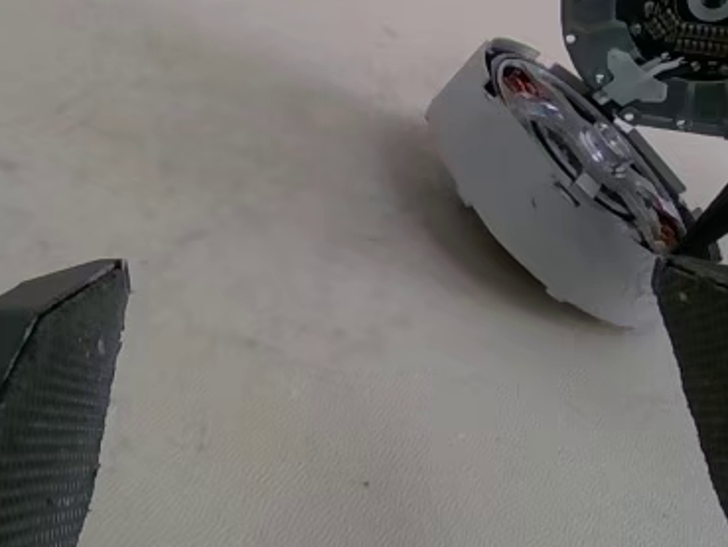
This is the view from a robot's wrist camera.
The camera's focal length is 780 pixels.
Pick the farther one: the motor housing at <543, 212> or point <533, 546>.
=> the motor housing at <543, 212>
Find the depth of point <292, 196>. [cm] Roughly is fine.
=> 20 centimeters
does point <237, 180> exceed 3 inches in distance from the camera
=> yes
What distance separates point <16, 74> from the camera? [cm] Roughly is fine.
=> 19 centimeters
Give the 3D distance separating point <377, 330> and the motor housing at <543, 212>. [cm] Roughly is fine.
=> 5 centimeters
